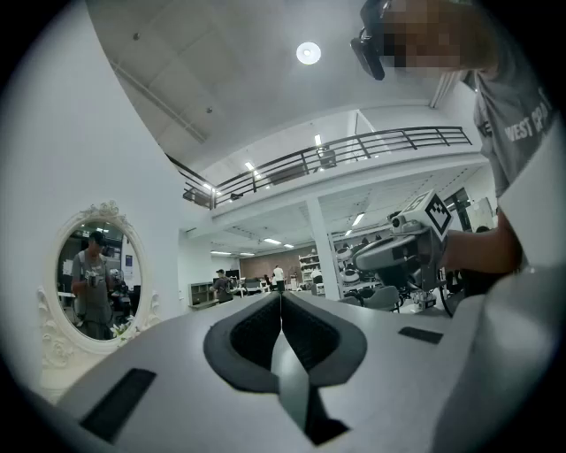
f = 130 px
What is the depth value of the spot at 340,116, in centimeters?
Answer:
Around 344.6 cm
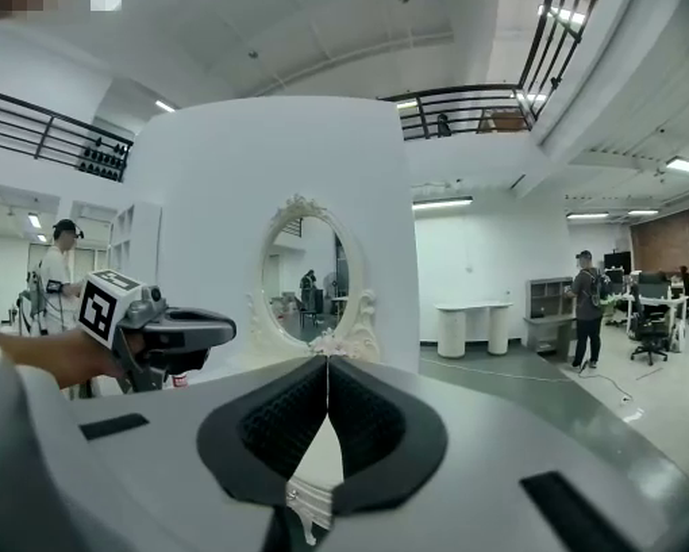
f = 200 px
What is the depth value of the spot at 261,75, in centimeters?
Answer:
Around 328.4 cm
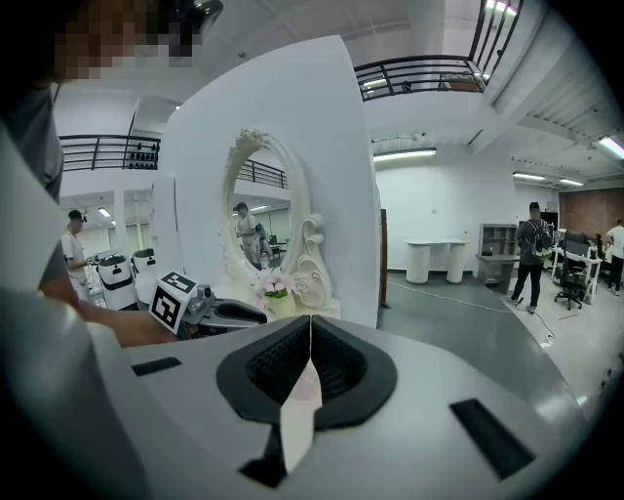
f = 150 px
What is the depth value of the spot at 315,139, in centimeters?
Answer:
Around 42.7 cm
